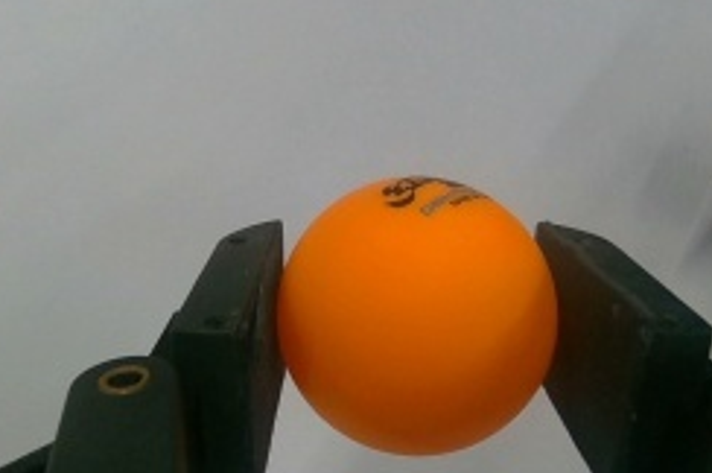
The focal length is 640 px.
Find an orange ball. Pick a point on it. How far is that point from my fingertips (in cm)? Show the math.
Where the fingertips would meet: pixel (401, 277), depth: about 11.2 cm
Orange ball: pixel (415, 310), depth: about 8.2 cm
Ahead = object depth - fingertip depth = 8.2 - 11.2 = -3.0 cm
Right of the fingertips: about -0.1 cm
Down from the fingertips: about 0.4 cm
Distance = sqrt(ahead^2 + right^2 + down^2) = sqrt((-3.0)^2 + (-0.1)^2 + 0.4^2) = 3.0 cm
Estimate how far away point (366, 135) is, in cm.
27.1
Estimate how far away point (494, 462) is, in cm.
21.5
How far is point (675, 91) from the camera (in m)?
0.322
